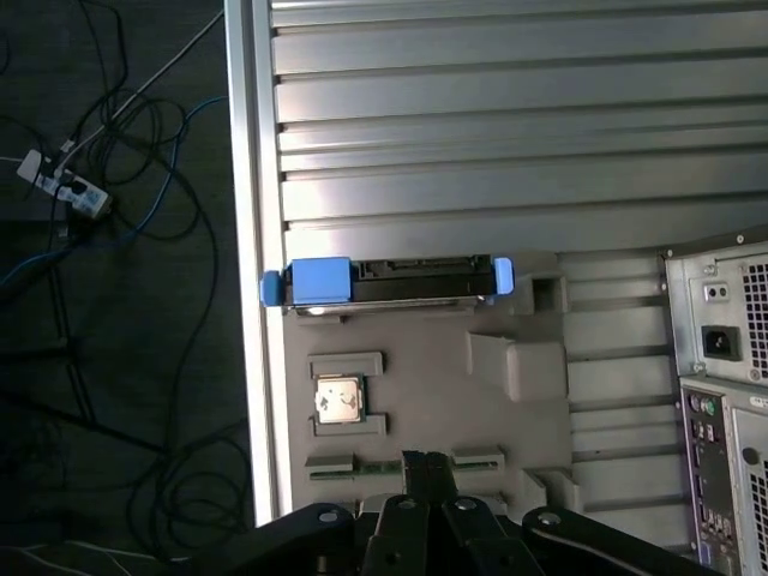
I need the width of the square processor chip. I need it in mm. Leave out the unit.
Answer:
37
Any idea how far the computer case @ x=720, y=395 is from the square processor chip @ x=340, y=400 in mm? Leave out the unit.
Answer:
265
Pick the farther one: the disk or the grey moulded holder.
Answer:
grey moulded holder
